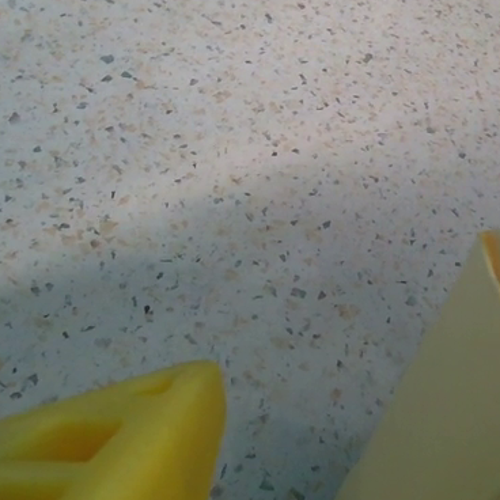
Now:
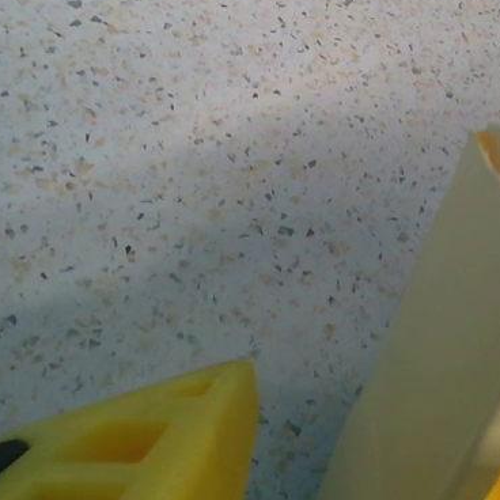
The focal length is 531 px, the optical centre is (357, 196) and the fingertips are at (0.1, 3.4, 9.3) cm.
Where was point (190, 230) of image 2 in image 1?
[207, 290]
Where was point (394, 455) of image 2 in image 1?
out of view
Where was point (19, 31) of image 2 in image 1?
[53, 87]
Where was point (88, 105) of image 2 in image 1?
[115, 161]
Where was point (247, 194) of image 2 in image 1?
[263, 255]
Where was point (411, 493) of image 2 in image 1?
out of view
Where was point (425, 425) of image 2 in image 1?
out of view
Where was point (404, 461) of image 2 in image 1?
out of view
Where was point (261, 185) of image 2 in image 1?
[277, 246]
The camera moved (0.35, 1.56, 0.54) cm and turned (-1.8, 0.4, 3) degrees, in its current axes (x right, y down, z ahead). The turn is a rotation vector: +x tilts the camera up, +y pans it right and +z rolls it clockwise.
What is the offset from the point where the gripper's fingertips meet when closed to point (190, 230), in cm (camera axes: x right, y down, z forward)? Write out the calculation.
Same point in image 1: (207, 290)
Lens distortion: small
Without the rotation = (207, 290) rotated by (1.8, -0.4, -3) degrees = (208, 281)
Disparity in y = 281 - 230 = 51 px
Pixels from centre = 281 - 196 = 85 px
Depth = (focal length * move down - pixels from centre * move ahead) / disparity = (531 * 1.56 - 85 * 0.54) / 51 = (828.36 - 45.9) / 51 = 782.46 / 51 = 15.3 cm
Right of the camera = (x - centre x) * depth / focal length = (190 - 357) * 15.3 / 531 = -4.8 cm
Down from the camera = (y - centre y) * depth / focal length = (230 - 196) * 15.3 / 531 = 1.0 cm
Offset = (right, down, depth) - fingertips = (-4.8, 1.0, 15.3) - (0.1, 3.4, 9.3) = (-4.9, -2.4, 6.0) cm
Is that point where the fingertips would close? no
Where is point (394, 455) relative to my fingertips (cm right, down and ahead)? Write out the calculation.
Same point in image 1: out of view, so can't triangulate
Depth by eye ≈ 8.8 cm
Right of the camera = (x - centre x) * depth / focal length = (394 - 357) * 8.8 / 531 = 0.6 cm
Down from the camera = (y - centre y) * depth / focal length = (455 - 196) * 8.8 / 531 = 4.3 cm
Offset = (right, down, depth) - fingertips = (0.6, 4.3, 8.8) - (0.1, 3.4, 9.3) = (0.5, 0.9, -0.5) cm
Is that point where the fingertips would close? yes
